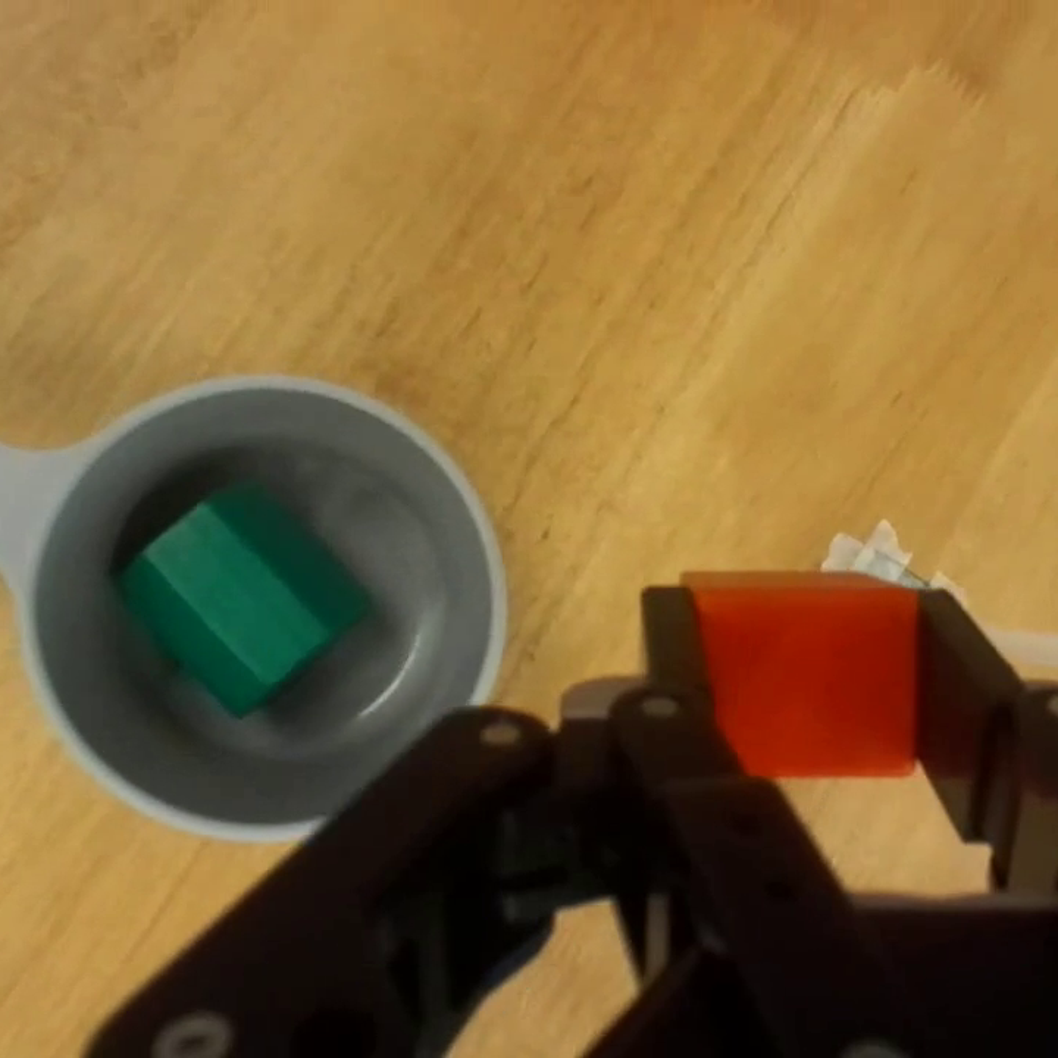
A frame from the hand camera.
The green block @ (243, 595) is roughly 3.7 cm across.
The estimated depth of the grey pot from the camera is 23.9 cm.
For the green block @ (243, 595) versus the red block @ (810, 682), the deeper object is the green block.
